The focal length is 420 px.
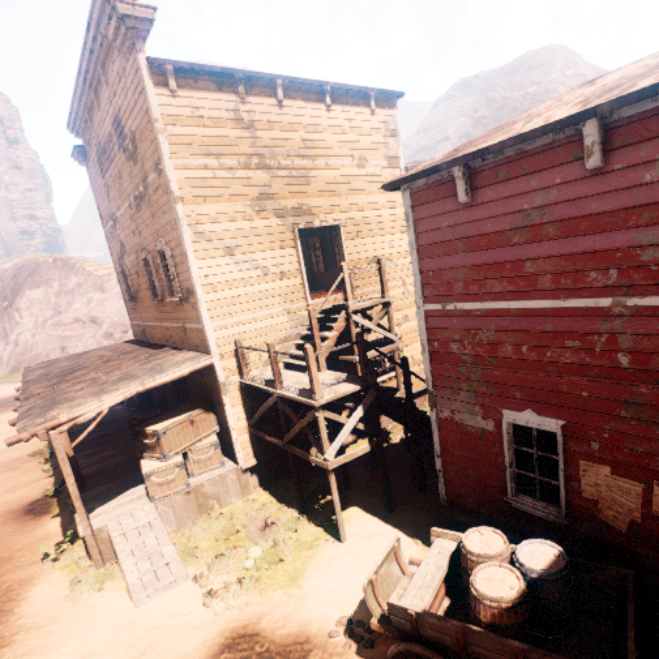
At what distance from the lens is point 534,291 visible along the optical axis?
570cm

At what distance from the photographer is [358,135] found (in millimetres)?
13808

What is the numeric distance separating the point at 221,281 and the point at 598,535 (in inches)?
383

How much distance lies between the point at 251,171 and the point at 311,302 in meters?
3.91

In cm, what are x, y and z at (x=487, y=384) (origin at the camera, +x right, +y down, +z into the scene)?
(257, 91, 663)

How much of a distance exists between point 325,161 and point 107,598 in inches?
493

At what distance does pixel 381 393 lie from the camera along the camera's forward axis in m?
9.71

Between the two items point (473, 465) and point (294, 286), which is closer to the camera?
point (473, 465)

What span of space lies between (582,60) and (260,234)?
94.6 metres

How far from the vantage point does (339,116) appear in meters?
13.4

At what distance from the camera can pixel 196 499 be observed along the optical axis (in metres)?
10.9

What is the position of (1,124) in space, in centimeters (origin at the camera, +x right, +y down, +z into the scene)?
(-5541, -3429, 7639)

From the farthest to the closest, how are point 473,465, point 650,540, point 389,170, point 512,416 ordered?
point 389,170
point 473,465
point 512,416
point 650,540

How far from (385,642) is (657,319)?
6139mm

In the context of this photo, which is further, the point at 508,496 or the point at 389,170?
the point at 389,170

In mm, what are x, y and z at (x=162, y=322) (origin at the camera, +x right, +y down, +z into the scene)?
(-5695, -160, 14597)

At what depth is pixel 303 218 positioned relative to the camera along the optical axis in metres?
12.7

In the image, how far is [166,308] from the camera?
13.8 m

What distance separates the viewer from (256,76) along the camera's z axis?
456 inches

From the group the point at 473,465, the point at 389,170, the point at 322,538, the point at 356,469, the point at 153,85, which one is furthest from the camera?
the point at 389,170

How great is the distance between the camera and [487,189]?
598 centimetres

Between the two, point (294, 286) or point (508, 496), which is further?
point (294, 286)

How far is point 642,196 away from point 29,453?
23.6m
